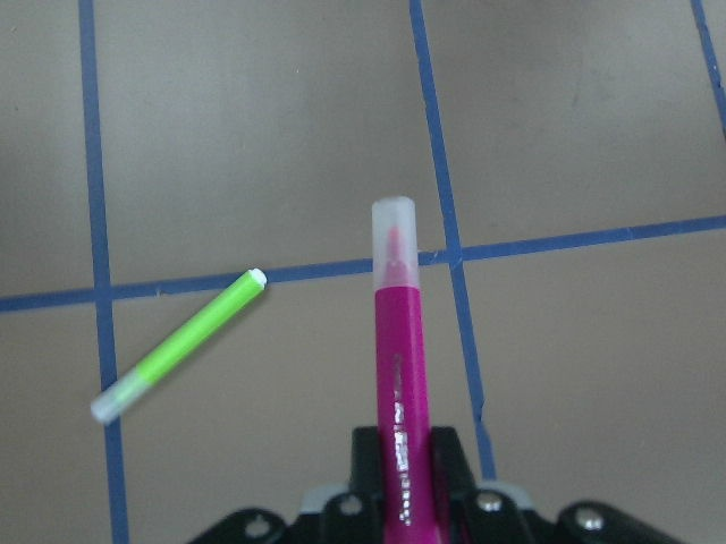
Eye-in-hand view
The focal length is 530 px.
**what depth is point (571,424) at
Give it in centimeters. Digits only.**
36.7

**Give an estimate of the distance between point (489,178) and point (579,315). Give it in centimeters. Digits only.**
11.9

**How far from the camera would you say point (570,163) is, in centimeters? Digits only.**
39.8

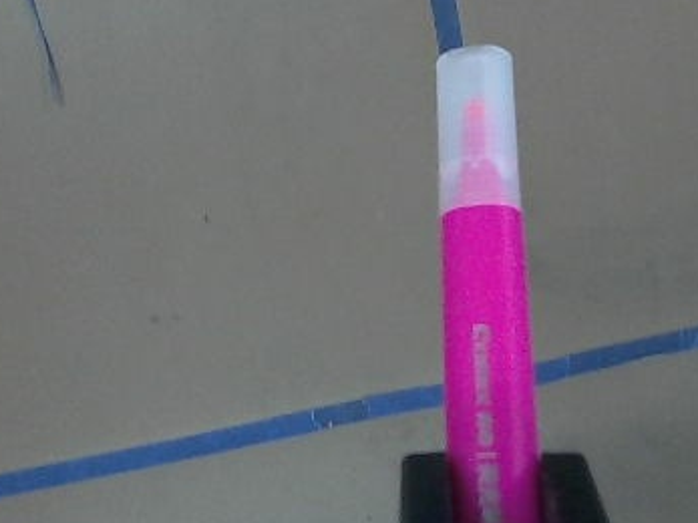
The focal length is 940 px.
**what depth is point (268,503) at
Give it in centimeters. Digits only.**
41.6

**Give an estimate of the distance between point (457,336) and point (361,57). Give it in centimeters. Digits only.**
22.6

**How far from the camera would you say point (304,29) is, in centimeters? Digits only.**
36.5

